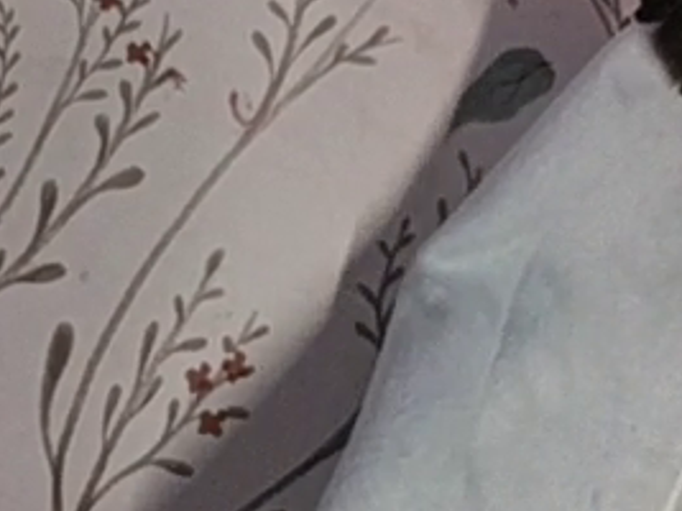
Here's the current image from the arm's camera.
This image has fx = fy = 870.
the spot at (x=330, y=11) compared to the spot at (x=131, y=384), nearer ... The spot at (x=131, y=384)
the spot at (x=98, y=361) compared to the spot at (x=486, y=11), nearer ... The spot at (x=98, y=361)
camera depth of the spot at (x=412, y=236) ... 14 cm
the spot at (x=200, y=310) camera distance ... 12 cm
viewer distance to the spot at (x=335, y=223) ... 13 cm
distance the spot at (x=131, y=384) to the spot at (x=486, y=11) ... 9 cm
